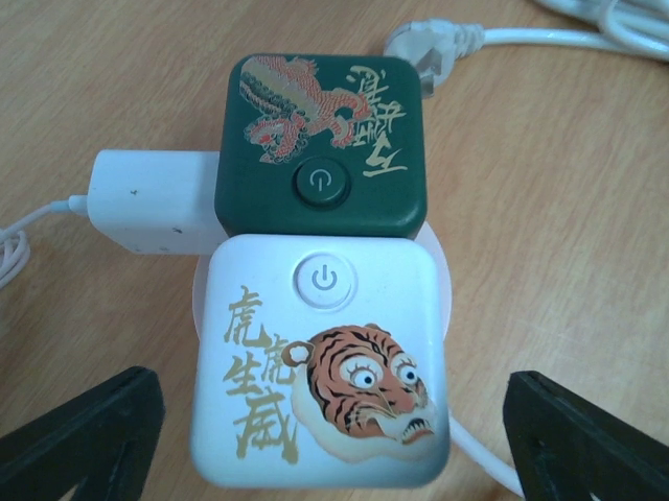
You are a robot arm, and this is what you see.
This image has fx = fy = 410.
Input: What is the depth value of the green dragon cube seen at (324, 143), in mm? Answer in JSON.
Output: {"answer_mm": 109}
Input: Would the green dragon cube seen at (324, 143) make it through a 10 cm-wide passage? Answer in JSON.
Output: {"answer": true}
